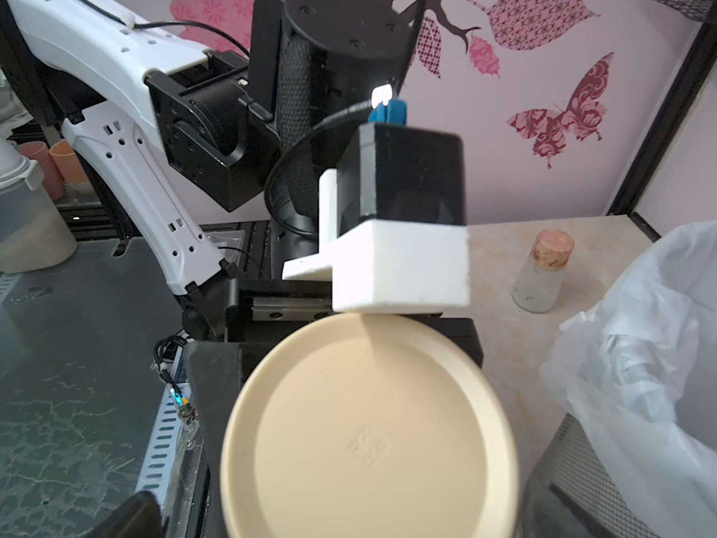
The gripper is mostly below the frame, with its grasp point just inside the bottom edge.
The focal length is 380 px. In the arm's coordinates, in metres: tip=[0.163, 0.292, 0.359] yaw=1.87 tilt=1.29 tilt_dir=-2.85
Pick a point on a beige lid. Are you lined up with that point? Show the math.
Beige lid: at (370, 465)
Going straight down, the gripper lands at: (347, 509)
Gap right in the image ≈ 0.006 m
Gap up in the image ≈ 0.009 m
Image right, in the arm's axes = (cos(yaw), sin(yaw)) = (cos(1.87), sin(1.87)) = (-0.295, 0.956)
Image up, in the arm's axes = (-sin(yaw), cos(yaw)) = (-0.956, -0.295)
Move = gap right · image right + gap up · image up = 0.006 · (-0.295, 0.956) + 0.009 · (-0.956, -0.295) = (-0.010, 0.003) m
Goal = tip + move = (0.163, 0.292) + (-0.010, 0.003) = (0.153, 0.295) m
Length of the move = √((-0.010)² + 0.003²) = 0.010 m
Lined up (within 0.02 m)? 0.010 < 0.02, so yes
